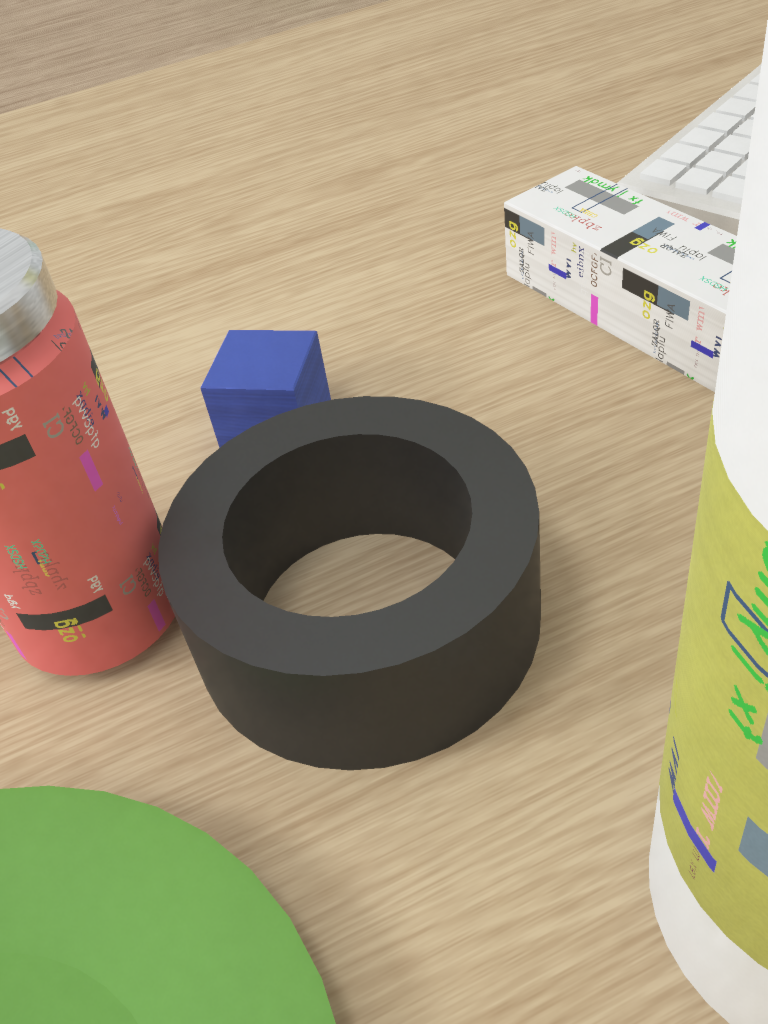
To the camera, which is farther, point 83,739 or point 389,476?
point 389,476

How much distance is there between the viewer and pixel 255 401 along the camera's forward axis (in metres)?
0.38

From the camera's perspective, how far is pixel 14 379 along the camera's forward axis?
0.25 m

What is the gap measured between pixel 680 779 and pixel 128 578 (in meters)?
0.18

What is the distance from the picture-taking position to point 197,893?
262mm

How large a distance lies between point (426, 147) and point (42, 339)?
370mm

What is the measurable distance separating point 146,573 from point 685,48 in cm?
50.6

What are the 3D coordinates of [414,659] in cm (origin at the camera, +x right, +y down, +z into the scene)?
(0.8, 3.9, 26.3)

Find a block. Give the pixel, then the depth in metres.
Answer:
(262,378), 0.375 metres

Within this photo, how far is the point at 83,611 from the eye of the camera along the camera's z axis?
0.31 meters

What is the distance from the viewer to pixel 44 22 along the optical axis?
2802 millimetres

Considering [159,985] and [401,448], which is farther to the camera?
[401,448]

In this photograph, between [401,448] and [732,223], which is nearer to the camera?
[401,448]

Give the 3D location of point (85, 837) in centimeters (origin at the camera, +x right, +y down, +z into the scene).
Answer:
(-8.3, 9.0, 27.7)

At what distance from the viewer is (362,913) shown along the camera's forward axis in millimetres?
266

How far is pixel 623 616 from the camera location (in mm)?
323

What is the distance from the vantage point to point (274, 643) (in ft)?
0.89
